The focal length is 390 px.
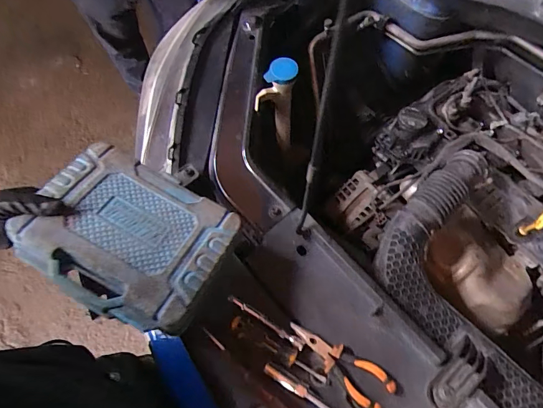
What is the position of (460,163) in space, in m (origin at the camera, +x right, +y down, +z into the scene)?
(0.330, -0.071, 0.673)

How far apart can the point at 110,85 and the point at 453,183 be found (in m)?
1.682

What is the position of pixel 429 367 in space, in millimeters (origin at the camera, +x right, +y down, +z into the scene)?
(214, 220, 521)

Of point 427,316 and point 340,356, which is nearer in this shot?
point 340,356

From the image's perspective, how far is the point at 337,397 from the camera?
522 mm

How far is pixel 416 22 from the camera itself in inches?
34.26

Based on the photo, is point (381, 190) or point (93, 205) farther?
point (381, 190)

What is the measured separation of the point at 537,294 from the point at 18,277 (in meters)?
1.575

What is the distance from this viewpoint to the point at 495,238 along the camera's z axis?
0.780m

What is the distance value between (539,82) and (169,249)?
38.61 inches

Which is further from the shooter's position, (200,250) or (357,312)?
(357,312)

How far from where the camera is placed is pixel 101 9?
3.665 feet

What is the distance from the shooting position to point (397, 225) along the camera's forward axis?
2.063ft

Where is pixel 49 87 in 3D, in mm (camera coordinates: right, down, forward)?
(-1015, -531, 1775)

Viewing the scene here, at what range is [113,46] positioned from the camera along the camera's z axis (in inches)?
49.60

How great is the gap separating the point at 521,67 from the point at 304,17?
1.841 feet

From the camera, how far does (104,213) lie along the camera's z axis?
0.487m

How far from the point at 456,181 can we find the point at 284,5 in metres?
0.486

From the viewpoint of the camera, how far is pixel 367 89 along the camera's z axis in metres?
1.029

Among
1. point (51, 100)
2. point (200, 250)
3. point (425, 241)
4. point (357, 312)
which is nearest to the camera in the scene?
point (200, 250)

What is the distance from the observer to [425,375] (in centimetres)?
51.8

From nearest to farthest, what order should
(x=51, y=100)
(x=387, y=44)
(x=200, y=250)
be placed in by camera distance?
(x=200, y=250) < (x=387, y=44) < (x=51, y=100)

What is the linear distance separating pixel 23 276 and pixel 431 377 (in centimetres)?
142.5
